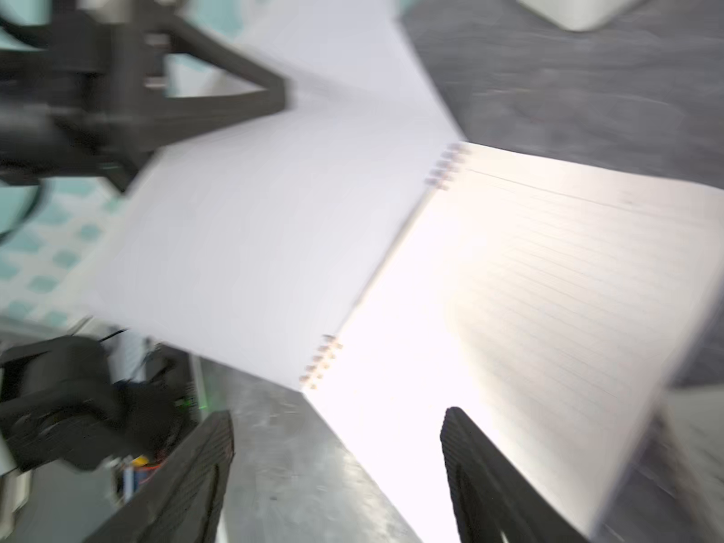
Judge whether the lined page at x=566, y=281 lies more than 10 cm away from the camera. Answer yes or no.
Yes
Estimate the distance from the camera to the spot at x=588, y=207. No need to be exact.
24 cm
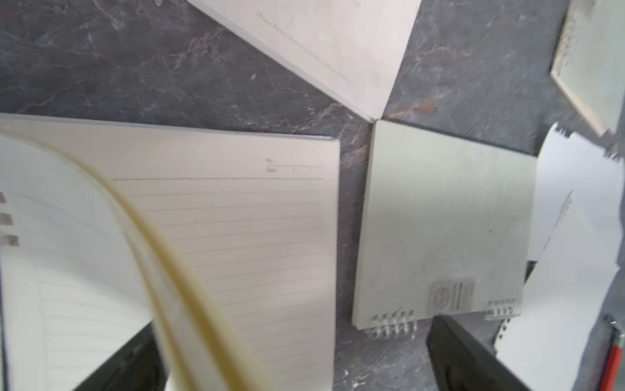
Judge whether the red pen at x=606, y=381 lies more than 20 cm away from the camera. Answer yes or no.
Yes
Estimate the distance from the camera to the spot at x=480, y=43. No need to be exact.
26 cm
